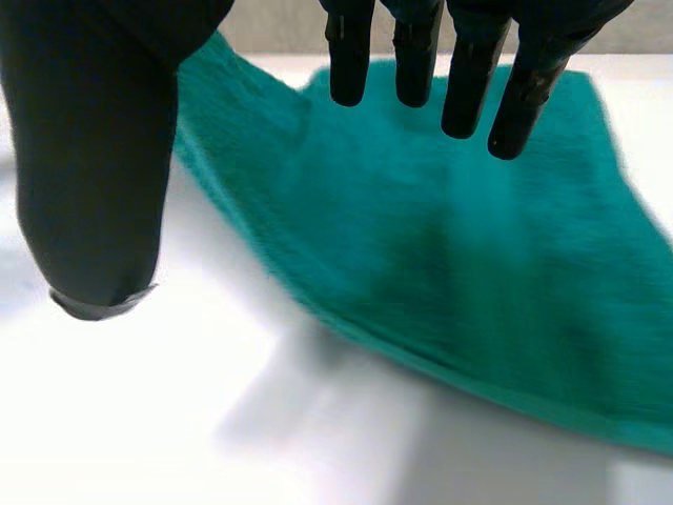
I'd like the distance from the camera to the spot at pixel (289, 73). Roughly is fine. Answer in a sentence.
From the lens, the spot at pixel (289, 73) is about 68 cm away.
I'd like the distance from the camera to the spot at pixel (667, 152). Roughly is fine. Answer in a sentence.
From the lens, the spot at pixel (667, 152) is about 29 cm away.
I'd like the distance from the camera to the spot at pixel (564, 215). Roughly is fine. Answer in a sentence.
From the lens, the spot at pixel (564, 215) is about 24 cm away.
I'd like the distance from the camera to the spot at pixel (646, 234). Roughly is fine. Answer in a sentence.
From the lens, the spot at pixel (646, 234) is about 22 cm away.
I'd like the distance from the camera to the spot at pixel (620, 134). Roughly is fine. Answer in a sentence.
From the lens, the spot at pixel (620, 134) is about 33 cm away.
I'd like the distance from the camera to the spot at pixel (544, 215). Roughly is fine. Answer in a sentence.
From the lens, the spot at pixel (544, 215) is about 24 cm away.
